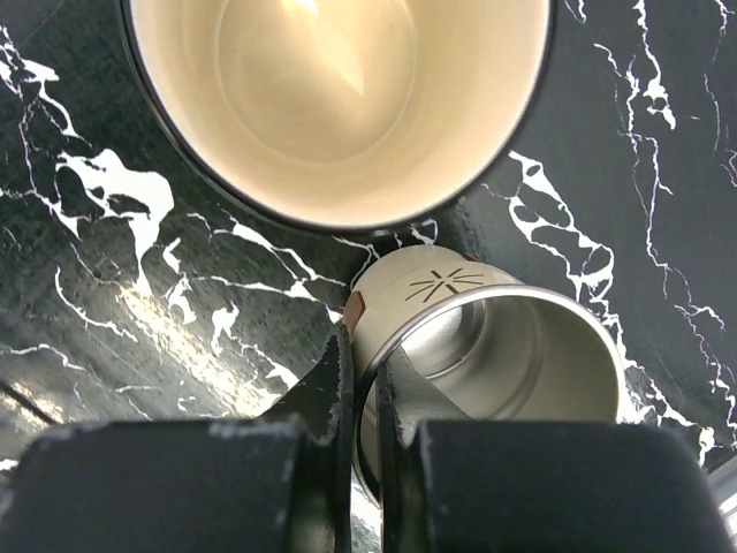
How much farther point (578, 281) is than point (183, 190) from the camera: two inches.
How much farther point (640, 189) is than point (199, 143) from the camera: five inches.
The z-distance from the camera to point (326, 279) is eight inches.
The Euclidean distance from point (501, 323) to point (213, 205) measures five inches.
